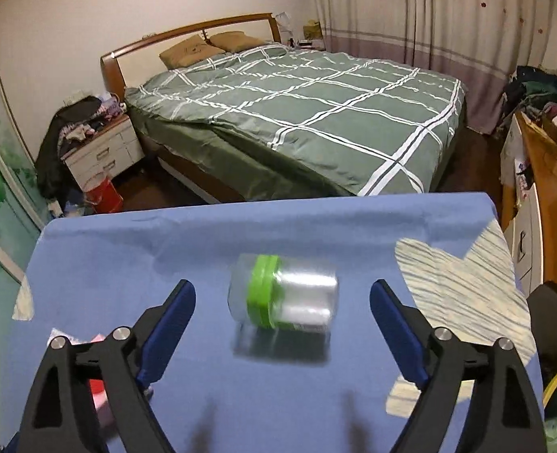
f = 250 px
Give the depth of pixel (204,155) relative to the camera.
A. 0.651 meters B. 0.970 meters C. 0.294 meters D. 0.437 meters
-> B
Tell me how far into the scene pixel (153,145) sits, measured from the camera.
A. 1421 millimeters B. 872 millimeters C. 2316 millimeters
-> A
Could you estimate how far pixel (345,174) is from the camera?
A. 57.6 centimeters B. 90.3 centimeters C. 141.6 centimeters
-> A
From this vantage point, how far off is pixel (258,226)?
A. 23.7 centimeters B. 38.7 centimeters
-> A
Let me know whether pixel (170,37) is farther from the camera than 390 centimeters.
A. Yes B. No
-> B
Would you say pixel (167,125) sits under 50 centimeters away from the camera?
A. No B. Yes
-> A
